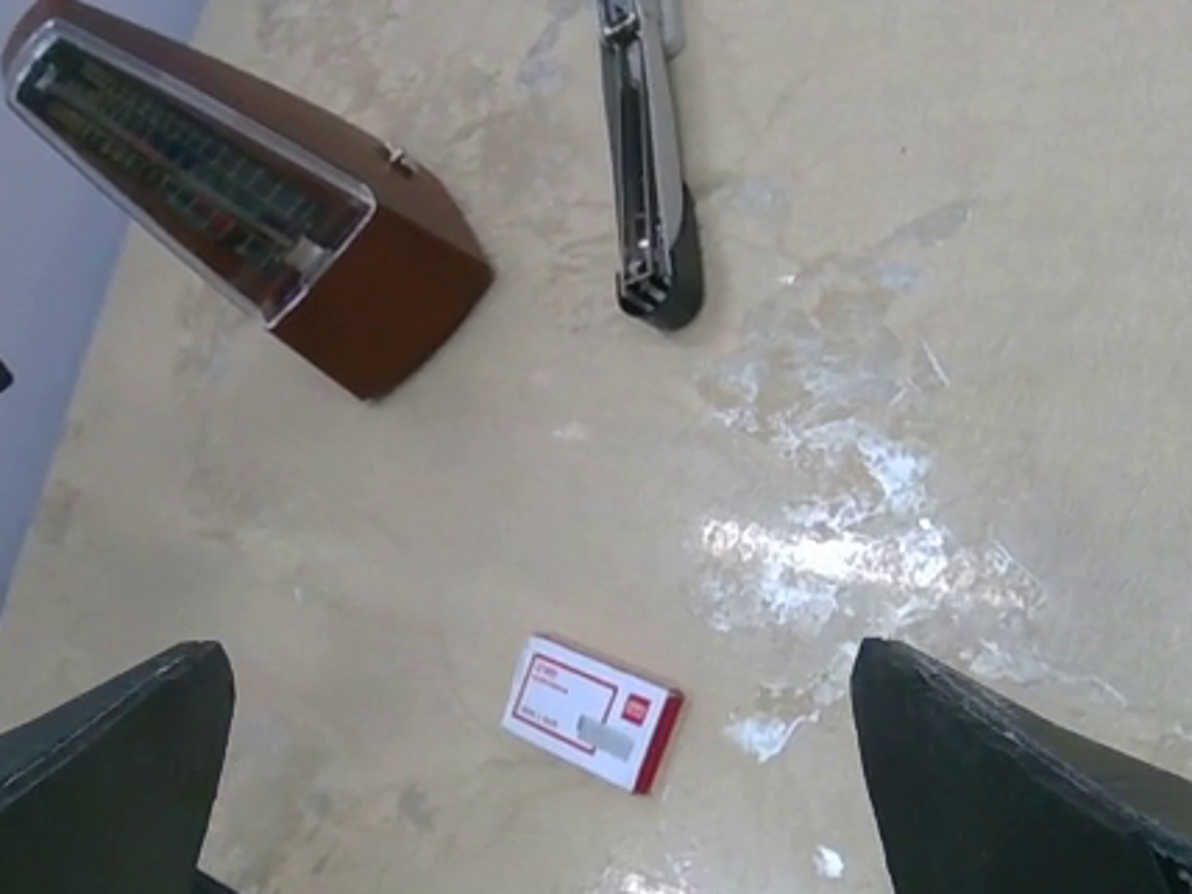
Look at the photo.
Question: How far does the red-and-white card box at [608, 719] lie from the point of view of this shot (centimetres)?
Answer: 40.1 cm.

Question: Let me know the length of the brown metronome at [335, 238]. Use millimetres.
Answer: 207 mm.

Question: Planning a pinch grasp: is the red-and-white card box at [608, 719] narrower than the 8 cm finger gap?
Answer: Yes.

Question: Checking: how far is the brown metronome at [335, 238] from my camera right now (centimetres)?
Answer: 46.8 cm.

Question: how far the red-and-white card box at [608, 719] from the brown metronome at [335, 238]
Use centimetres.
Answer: 23.4 cm.

